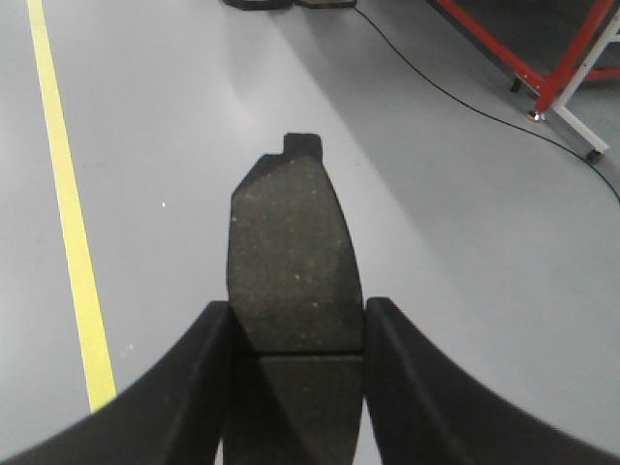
[request] Which is farther out, point column 495, row 25 or point column 248, row 33? Answer in a sentence.
[reply] The farther one is point column 495, row 25.
[request] Find the depth of point column 200, row 372. Use m. A rough figure will do. Tell me briefly.
[reply] Approximately 0.1 metres.
[request] Distance, point column 546, row 108 to point column 32, row 49? Use m. A rough figure will do. Answer in a sentence.
[reply] They're about 2.1 metres apart.
[request] Report the depth value at point column 32, row 49. Use m. A rough figure will do. Tell me briefly.
[reply] About 1.8 metres from the camera.
[request] how about point column 385, row 92, is it farther than 0.95 metres from the camera
(Y/N)
[reply] Y
